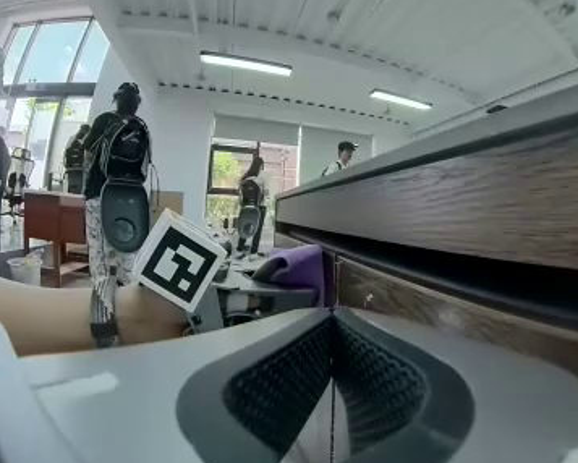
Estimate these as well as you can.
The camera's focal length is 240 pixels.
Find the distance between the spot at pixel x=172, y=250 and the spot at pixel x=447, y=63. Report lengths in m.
~4.10m
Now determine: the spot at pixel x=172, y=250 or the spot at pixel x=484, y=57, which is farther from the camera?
The spot at pixel x=484, y=57
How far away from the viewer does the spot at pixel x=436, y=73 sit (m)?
~2.85m
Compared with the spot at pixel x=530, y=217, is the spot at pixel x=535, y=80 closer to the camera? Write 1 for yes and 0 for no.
0
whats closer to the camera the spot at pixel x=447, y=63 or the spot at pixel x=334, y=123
The spot at pixel x=447, y=63
